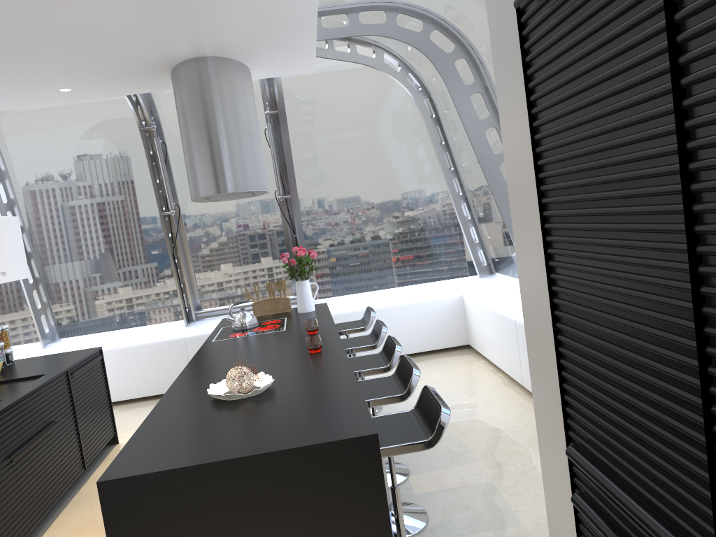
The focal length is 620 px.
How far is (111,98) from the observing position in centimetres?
601

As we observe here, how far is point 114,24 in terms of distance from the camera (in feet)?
11.4

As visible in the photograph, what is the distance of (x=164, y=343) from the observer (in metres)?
6.61

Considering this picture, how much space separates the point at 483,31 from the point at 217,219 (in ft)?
11.6

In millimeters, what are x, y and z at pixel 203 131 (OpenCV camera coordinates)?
(-1092, -968, 4393)

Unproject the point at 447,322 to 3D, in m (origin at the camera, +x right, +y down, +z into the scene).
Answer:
(0.99, 0.60, 6.89)

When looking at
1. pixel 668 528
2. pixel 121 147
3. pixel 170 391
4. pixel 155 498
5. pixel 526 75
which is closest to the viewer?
pixel 668 528

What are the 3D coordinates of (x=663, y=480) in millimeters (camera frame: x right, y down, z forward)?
(553, 385, 1124)

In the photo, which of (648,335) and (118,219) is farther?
(118,219)

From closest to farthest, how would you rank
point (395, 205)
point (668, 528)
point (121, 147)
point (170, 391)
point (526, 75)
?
point (668, 528), point (526, 75), point (170, 391), point (121, 147), point (395, 205)

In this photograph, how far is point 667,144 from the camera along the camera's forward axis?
97cm

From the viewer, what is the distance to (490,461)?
12.9ft

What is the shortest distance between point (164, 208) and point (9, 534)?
151 inches

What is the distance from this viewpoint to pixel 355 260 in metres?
7.15

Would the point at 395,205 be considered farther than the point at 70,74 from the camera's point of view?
Yes

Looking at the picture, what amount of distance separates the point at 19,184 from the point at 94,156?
0.82m

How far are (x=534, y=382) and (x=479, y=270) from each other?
17.9ft

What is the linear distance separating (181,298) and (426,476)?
3.84m

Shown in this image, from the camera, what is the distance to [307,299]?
554 centimetres

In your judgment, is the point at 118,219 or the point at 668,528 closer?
the point at 668,528

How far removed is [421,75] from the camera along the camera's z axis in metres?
6.32

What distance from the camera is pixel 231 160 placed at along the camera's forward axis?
444cm

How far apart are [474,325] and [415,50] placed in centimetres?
282
